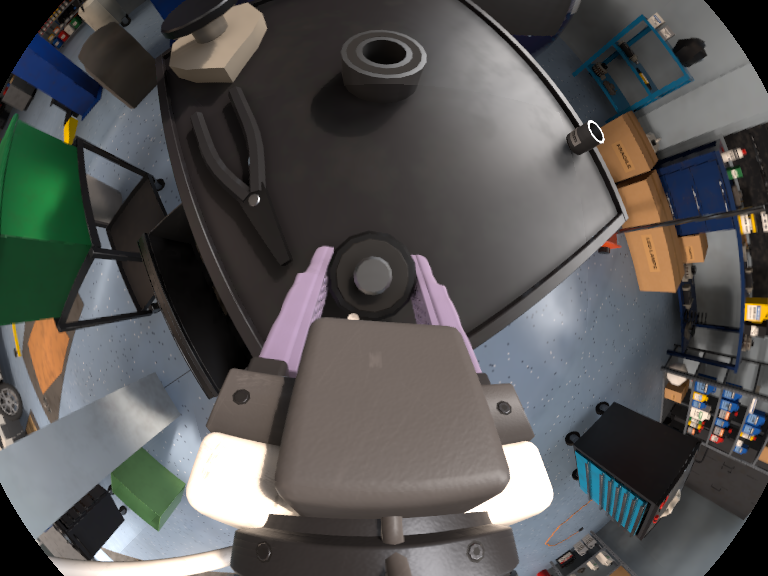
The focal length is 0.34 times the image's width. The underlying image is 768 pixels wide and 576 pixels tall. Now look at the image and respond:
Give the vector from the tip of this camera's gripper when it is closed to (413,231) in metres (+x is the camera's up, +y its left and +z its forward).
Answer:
(0.026, -0.031, 0.025)

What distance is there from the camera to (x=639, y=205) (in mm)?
1100

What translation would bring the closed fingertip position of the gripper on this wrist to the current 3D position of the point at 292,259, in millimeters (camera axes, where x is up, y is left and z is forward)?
(4, 59, 14)

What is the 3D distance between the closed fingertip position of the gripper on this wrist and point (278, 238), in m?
0.07

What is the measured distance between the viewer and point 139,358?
1047mm

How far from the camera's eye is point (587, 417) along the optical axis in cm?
135.6

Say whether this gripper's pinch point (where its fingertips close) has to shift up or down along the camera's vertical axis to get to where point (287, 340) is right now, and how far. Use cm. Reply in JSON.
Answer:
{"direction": "down", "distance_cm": 3.5}

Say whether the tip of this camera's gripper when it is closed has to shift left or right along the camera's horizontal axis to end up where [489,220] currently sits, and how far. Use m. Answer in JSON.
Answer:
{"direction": "right", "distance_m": 0.096}

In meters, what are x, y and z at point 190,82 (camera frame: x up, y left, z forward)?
(0.228, 0.215, 0.164)

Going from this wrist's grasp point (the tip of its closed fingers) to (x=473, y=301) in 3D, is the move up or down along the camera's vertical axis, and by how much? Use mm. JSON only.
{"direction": "down", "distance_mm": 28}

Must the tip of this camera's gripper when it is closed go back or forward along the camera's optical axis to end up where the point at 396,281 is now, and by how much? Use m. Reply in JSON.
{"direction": "back", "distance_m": 0.034}

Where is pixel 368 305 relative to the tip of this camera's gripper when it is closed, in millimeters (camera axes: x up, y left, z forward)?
(-26, 0, -35)

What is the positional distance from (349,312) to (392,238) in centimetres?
4.5

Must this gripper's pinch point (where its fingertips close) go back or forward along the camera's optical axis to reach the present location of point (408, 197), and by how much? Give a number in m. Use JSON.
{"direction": "forward", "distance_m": 0.024}

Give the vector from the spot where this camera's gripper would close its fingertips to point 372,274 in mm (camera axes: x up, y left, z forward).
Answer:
(-10, -3, -41)

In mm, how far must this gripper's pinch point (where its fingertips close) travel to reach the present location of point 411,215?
54

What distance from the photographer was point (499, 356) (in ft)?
4.10

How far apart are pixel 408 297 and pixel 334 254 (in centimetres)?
4.5

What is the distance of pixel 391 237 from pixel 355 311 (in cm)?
4.3

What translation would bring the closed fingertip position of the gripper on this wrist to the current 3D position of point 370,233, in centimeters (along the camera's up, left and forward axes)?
(1.2, -0.1, -3.5)
